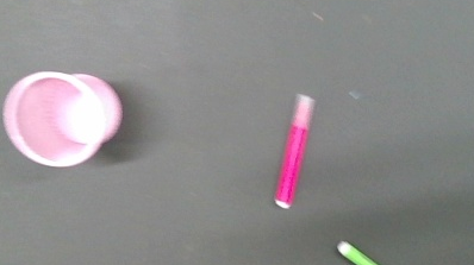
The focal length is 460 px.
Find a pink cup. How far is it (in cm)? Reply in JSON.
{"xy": [58, 114], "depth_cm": 52.4}
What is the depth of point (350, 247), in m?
0.573
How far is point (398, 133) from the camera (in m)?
0.542
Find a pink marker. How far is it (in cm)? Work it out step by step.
Position in the image: (305, 105)
Edges: (283, 206), (306, 96)
Size in the image = √((306 − 283)² + (206 − 96)²) = 112 px
Real size ≈ 13.2 cm
Distance from the camera = focal length × real size ÷ size in the image = 460 × 13.2 ÷ 112 = 54.2 cm
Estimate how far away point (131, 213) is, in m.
0.566
